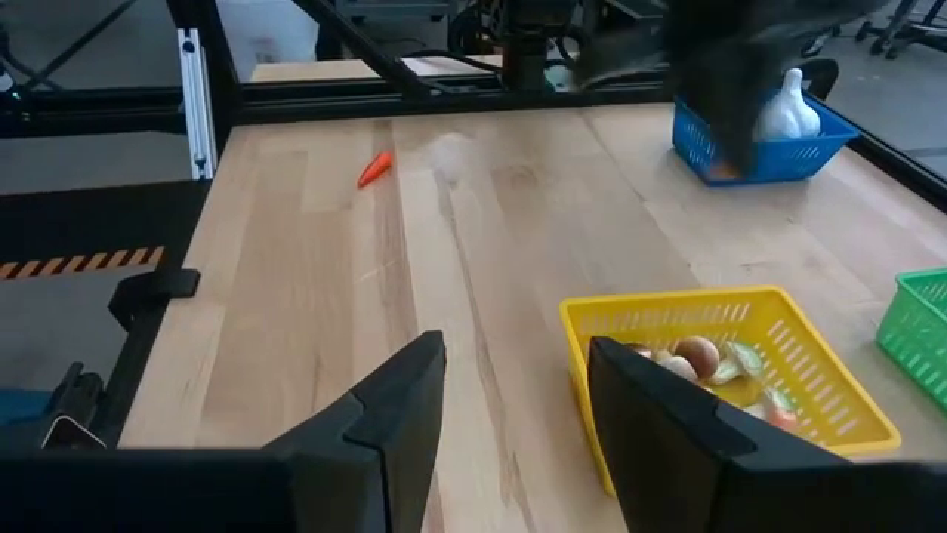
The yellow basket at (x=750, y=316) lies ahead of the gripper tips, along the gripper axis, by 19.3 centimetres.
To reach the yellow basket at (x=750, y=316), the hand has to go right.
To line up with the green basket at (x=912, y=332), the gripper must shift right.
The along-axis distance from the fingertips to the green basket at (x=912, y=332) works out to 19.2 centimetres.
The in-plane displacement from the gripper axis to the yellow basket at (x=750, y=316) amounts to 17.2 centimetres to the right and 8.4 centimetres down.
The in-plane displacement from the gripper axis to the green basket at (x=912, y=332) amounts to 28.4 centimetres to the right and 9.6 centimetres down.
